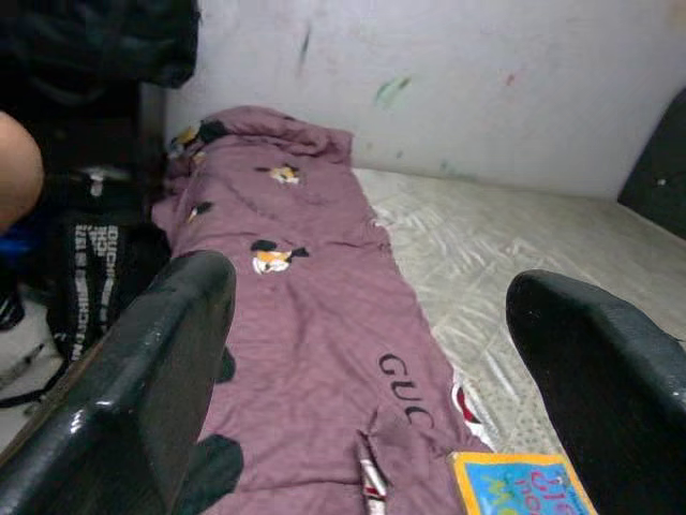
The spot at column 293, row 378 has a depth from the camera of 61.0 cm.
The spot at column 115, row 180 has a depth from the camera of 106.6 cm.
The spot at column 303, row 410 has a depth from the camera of 56.2 cm.
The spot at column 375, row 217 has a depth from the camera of 113.6 cm.
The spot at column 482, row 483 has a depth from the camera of 50.7 cm.
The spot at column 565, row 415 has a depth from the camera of 8.0 cm.
